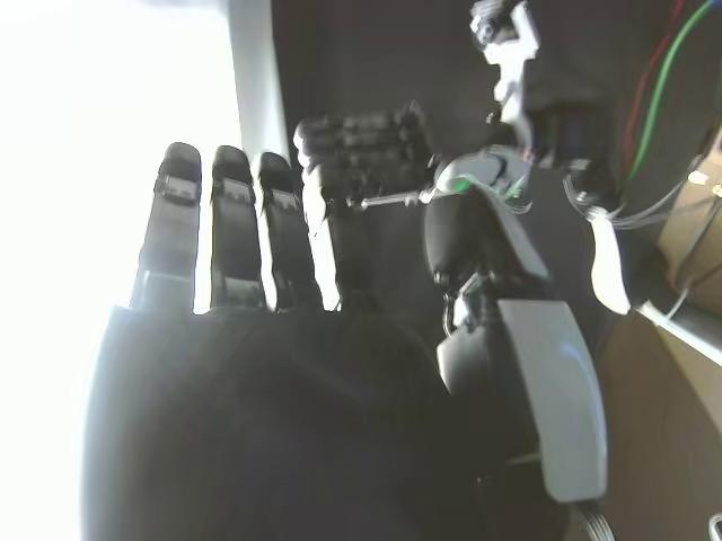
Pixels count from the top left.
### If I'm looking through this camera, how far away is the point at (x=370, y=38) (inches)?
Roughly 27.4 in from the viewpoint.

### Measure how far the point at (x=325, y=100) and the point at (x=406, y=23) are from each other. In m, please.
It comes to 0.205 m.

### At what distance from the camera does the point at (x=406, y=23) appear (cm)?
It's roughly 68.2 cm from the lens.

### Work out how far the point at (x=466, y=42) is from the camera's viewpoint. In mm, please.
Depth: 697 mm.

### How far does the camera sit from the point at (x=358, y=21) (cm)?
I'd estimate 68.3 cm.

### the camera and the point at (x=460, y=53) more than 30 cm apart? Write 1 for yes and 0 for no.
1

